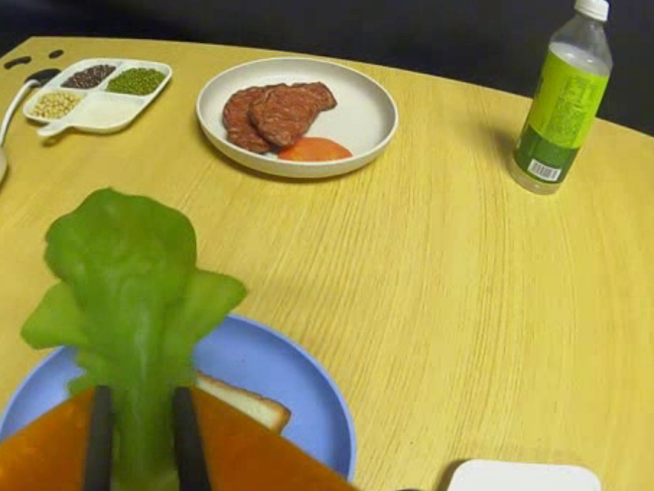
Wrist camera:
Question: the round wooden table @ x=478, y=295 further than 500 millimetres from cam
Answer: no

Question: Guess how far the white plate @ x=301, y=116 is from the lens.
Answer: 46 centimetres

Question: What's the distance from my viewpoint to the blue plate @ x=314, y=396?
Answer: 27 centimetres

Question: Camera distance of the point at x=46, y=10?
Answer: 61 centimetres

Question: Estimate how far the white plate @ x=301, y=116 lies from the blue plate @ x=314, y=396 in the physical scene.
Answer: 31 centimetres

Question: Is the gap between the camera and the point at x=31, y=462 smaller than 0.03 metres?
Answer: no

